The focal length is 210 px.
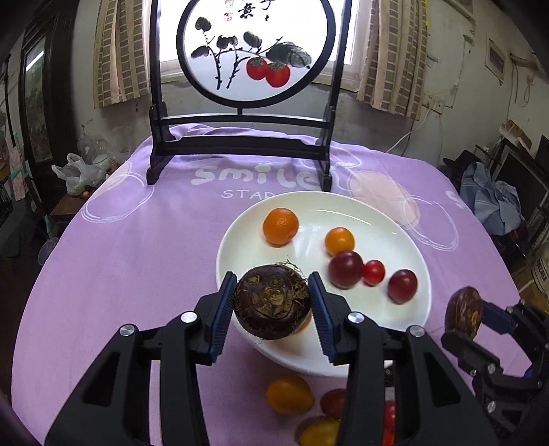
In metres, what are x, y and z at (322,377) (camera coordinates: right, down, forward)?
(0.048, 0.143, 0.157)

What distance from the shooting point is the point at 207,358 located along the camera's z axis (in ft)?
0.21

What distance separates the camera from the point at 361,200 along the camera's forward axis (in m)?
0.36

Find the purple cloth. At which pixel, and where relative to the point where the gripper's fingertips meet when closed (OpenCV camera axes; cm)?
(137, 247), offset (-18.0, -0.6, 11.2)

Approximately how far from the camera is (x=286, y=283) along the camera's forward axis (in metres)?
0.10

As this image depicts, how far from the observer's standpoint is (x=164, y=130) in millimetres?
370

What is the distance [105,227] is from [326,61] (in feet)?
1.40

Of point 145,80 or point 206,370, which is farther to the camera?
point 145,80

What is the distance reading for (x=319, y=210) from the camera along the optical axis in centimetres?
30.6

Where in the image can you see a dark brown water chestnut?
(273, 305)

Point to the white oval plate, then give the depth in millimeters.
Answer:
(395, 233), 267 millimeters

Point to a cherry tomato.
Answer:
[373,272]

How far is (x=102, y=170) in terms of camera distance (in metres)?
0.80

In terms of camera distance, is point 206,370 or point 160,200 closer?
point 206,370

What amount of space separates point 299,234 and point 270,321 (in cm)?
19.3

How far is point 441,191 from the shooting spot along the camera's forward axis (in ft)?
1.33

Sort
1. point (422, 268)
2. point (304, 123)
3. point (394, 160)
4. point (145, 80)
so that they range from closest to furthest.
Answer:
point (422, 268) → point (304, 123) → point (394, 160) → point (145, 80)

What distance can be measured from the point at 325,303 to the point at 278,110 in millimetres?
1002

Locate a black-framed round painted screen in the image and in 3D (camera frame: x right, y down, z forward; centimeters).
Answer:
(254, 51), at (-2.8, -28.9, 26.2)

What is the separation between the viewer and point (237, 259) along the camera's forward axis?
234 millimetres

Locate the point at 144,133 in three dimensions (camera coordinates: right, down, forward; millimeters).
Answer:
(-697, -508, 922)

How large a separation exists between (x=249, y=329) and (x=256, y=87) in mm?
359
